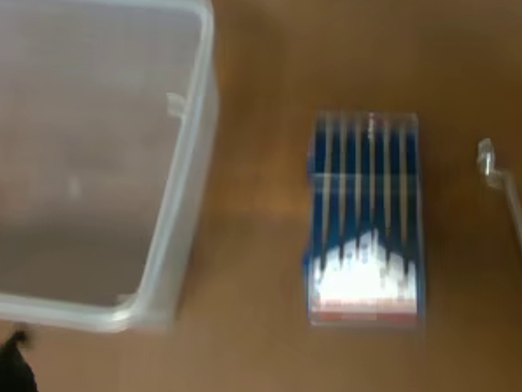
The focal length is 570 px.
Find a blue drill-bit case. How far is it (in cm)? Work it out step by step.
Pixel: (363, 263)
Opposite edges: (364, 114), (364, 322)
Size in pixels = 322 - 114 = 208 px
True size ~ 14.1 cm
Depth = focal length * true size / size in pixels = 570 * 14.1 / 208 = 38.6 cm
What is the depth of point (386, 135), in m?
0.38
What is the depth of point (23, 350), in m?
0.35
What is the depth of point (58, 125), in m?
0.40
